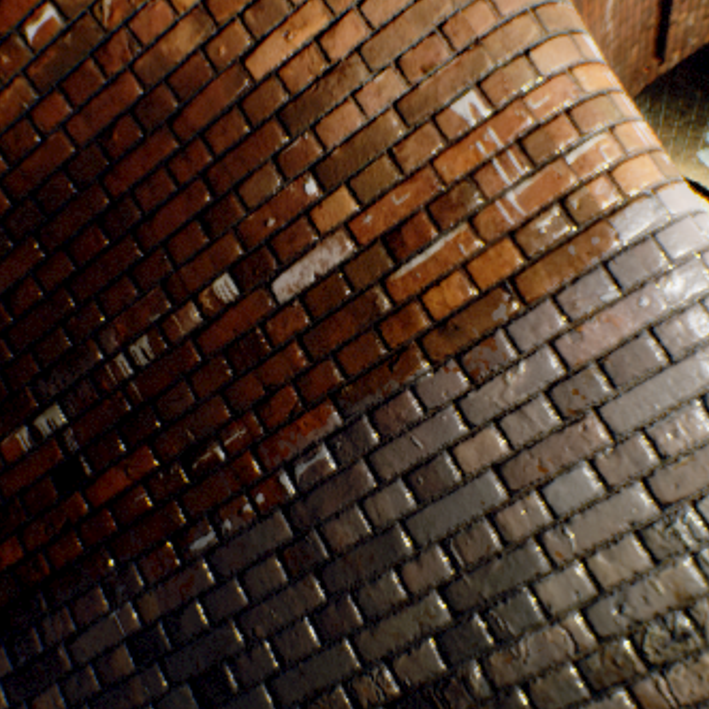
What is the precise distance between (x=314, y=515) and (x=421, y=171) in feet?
3.09

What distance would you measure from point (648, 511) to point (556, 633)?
0.35 metres

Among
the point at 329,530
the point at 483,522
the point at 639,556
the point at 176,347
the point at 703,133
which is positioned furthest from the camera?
the point at 703,133

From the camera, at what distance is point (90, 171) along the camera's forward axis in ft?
6.68

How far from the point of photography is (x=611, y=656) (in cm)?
153

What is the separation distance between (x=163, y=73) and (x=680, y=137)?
14683 mm

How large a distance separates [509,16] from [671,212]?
637 millimetres

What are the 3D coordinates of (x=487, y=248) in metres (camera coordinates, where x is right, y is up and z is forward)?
(0.33, 0.26, 1.72)

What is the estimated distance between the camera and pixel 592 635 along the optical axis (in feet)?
5.08

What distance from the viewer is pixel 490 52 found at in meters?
1.74

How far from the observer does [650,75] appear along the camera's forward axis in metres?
6.89

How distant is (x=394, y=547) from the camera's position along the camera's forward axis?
1.72 m

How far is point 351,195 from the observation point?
184cm

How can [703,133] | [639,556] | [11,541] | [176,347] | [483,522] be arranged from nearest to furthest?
[639,556] → [483,522] → [176,347] → [11,541] → [703,133]

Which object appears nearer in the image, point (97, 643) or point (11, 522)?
point (97, 643)

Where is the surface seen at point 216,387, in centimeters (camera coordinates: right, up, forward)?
(-39, -10, 193)

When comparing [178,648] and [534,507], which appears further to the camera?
[178,648]

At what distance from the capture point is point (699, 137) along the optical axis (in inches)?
546

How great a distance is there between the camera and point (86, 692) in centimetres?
198

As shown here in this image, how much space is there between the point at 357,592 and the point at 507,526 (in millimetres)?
423

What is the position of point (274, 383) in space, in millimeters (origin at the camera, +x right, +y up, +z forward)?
(-221, -81, 1872)

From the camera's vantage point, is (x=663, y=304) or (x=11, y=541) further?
(x=11, y=541)

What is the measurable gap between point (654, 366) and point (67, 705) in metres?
1.90
